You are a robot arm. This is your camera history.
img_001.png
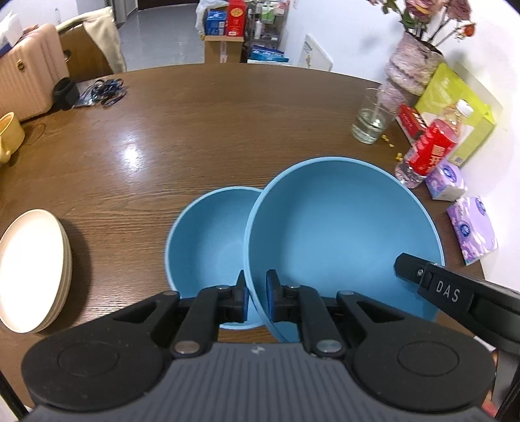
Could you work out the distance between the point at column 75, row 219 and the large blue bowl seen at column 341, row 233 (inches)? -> 15
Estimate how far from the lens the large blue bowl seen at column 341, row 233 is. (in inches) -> 8
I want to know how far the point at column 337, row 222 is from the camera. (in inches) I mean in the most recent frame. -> 8
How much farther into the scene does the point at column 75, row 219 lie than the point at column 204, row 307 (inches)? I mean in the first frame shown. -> 9
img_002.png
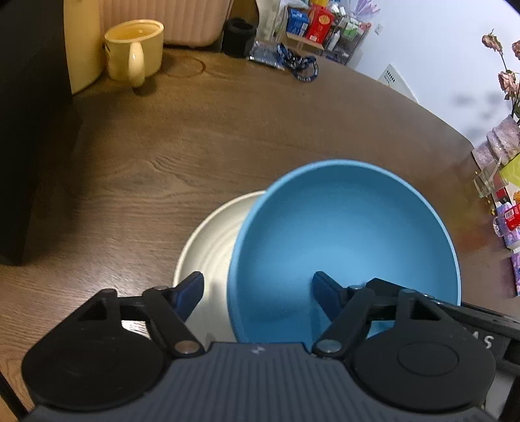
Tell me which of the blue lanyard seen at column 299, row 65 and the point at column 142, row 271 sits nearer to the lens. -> point at column 142, row 271
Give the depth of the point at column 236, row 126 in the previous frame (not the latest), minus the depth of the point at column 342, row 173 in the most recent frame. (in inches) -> 12
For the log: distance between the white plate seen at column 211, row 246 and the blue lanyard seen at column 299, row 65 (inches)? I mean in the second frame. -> 16
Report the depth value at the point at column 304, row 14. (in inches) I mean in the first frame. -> 46
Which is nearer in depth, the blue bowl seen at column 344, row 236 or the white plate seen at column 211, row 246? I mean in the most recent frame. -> blue bowl
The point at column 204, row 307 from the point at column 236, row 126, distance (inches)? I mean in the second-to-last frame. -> 17
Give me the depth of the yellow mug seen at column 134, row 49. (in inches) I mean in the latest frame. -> 9
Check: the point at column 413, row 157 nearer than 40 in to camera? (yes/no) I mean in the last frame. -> yes
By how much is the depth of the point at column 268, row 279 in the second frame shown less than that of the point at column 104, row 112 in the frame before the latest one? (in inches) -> 11
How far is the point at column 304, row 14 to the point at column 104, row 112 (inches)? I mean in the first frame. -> 58
